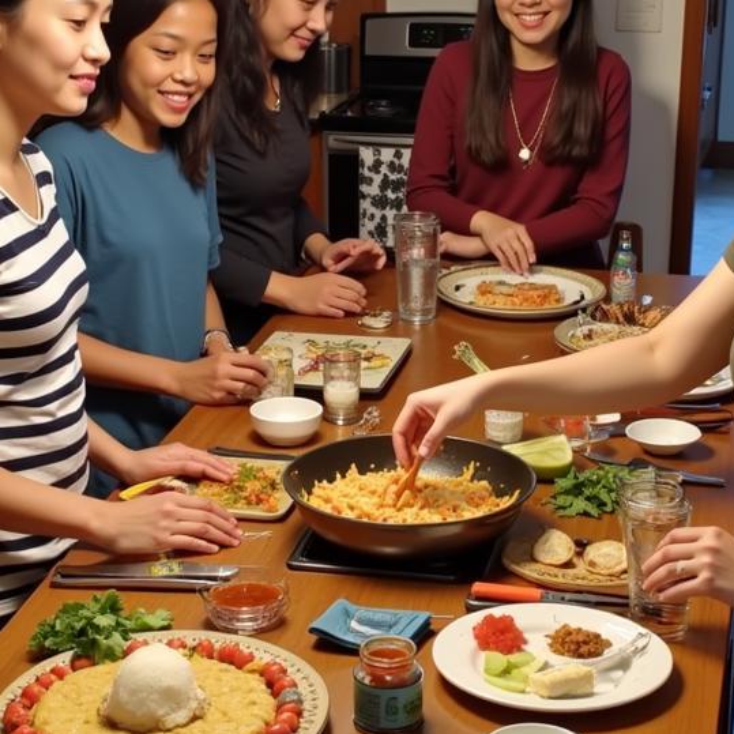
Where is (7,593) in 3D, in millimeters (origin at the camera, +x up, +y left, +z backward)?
(-294, 467, -1937)

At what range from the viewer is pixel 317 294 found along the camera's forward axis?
2932 mm

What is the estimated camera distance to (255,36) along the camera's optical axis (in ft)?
9.78

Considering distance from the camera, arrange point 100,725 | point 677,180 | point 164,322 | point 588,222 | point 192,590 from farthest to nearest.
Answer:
point 677,180 > point 588,222 > point 164,322 > point 192,590 > point 100,725

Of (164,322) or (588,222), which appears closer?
(164,322)

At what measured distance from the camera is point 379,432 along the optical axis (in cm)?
232

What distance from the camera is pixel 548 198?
11.6 ft

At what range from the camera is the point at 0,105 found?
1.94 meters

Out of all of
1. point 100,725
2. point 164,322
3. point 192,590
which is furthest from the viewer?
point 164,322

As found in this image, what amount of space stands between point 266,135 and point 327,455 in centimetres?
115

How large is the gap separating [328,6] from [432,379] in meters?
0.90

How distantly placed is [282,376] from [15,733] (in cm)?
105

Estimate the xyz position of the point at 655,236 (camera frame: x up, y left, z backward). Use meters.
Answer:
(0.42, -0.93, -4.78)

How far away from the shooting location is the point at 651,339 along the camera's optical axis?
80.2 inches

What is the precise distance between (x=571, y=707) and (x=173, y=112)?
1319 millimetres

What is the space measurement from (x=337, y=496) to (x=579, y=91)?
1808mm

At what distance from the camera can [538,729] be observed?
146 centimetres

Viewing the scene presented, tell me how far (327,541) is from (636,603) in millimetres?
421

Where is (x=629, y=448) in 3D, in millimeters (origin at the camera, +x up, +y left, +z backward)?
(-125, -401, -2283)

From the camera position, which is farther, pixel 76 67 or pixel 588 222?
pixel 588 222

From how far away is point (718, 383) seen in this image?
97.6 inches

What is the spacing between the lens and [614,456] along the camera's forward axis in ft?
7.35

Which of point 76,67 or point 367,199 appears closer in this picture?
point 76,67
